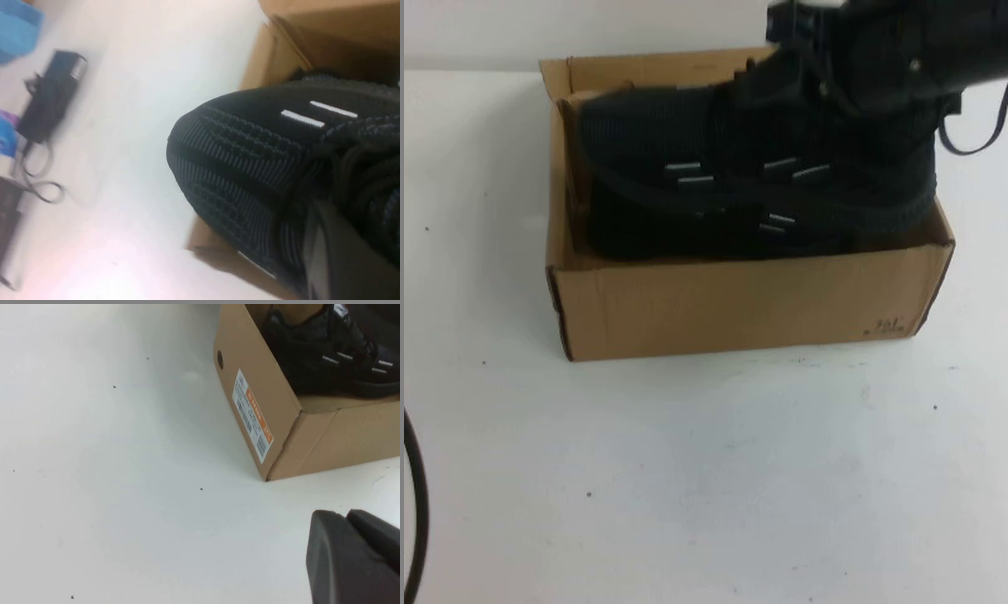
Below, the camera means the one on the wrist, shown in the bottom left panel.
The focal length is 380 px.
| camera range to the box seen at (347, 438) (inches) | 16 |
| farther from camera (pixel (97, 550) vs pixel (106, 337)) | pixel (106, 337) |
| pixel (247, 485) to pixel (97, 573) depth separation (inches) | 3 |
